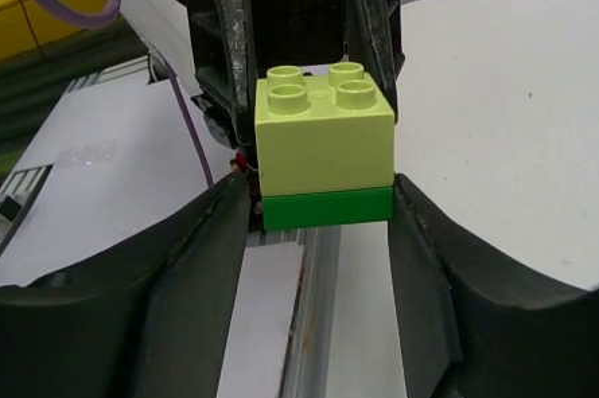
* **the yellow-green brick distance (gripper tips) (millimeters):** 36
